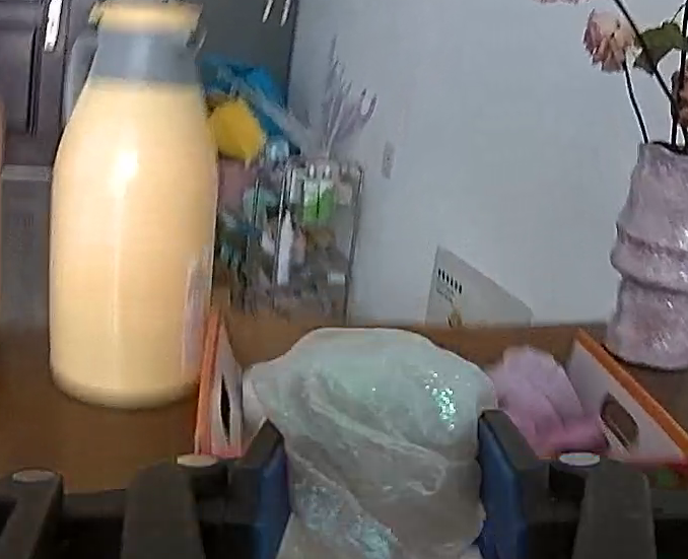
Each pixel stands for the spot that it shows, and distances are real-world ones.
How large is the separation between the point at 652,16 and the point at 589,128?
24.5 centimetres

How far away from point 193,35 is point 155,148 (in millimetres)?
93

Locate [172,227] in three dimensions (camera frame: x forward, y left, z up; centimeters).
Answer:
(58.1, 13.4, 3.9)

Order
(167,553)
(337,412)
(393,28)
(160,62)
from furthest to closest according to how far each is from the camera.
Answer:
1. (393,28)
2. (160,62)
3. (337,412)
4. (167,553)

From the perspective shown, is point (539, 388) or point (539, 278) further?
point (539, 278)

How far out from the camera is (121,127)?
551mm

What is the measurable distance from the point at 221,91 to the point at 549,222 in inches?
72.31

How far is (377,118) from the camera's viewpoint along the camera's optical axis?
2.223m

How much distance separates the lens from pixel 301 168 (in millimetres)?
2303

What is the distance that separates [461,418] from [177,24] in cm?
49.1

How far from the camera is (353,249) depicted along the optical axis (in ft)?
7.824

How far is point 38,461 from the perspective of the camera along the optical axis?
496 millimetres

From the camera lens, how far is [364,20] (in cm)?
237.0

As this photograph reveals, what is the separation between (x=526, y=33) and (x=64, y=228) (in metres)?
1.161

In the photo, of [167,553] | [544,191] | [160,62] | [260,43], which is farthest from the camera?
[260,43]

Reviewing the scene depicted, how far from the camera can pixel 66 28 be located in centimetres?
436.3

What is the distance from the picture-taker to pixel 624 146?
1176 millimetres

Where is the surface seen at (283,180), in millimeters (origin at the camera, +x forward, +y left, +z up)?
(2337, 188, 306)

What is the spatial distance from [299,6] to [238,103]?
62.3 cm

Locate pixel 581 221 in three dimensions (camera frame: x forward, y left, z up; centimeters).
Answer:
(129.6, -42.0, 10.0)

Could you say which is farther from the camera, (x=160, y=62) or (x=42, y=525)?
(x=160, y=62)

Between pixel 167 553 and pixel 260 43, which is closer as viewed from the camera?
pixel 167 553

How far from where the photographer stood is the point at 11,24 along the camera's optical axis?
4.252 m
